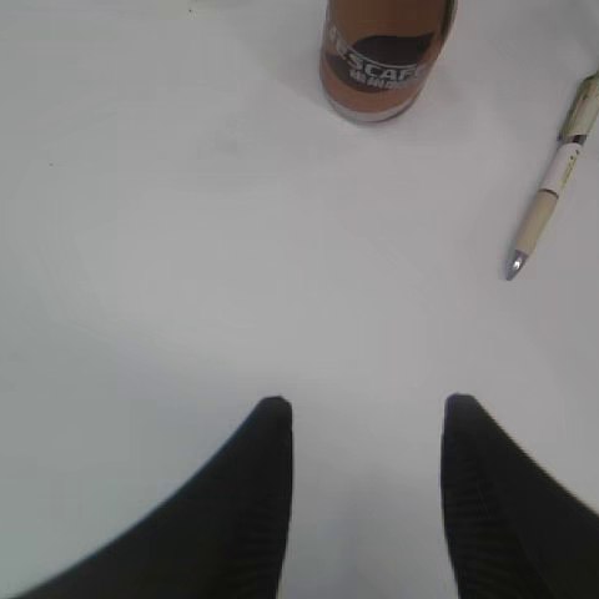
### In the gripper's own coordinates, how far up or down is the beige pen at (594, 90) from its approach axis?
It's 4.6 cm up.

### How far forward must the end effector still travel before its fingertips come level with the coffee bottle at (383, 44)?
Close to 18.0 cm.

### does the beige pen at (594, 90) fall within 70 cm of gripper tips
Yes.

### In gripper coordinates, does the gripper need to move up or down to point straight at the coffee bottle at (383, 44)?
Go up.

